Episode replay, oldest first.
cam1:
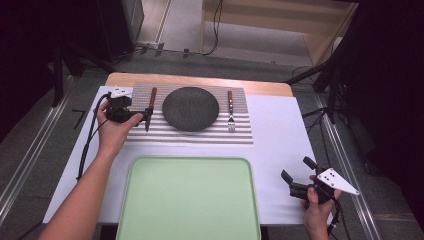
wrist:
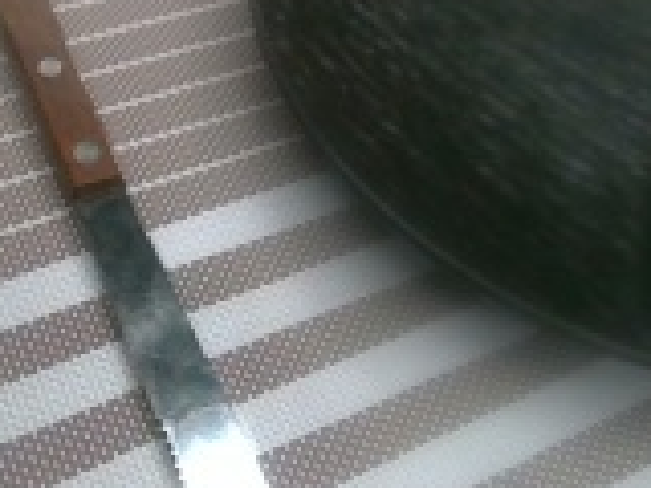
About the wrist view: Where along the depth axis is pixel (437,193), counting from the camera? 203 mm
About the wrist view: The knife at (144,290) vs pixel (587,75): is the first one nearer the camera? Yes
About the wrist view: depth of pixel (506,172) 219 mm
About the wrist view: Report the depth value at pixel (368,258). 211 mm
